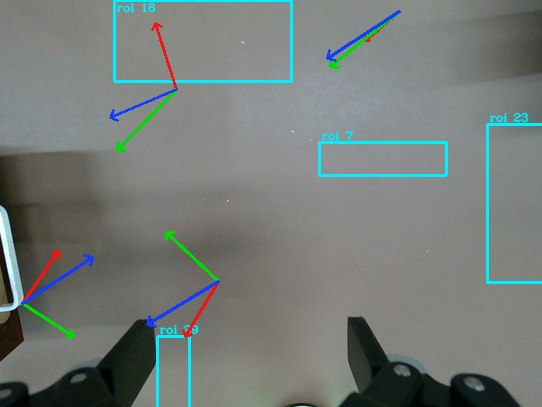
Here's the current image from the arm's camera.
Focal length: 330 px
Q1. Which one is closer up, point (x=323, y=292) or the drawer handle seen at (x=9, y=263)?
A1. the drawer handle seen at (x=9, y=263)

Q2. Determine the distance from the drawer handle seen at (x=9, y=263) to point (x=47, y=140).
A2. about 23.1 cm

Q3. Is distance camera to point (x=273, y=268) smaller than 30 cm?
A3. no

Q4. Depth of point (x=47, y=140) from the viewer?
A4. about 59.4 cm

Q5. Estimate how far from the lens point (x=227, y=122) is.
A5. about 58.5 cm

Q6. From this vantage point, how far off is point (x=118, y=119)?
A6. about 58.6 cm

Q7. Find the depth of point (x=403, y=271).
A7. about 63.5 cm

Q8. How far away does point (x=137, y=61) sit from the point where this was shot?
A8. about 56.6 cm

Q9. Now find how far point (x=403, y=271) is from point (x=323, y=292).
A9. about 16.0 cm

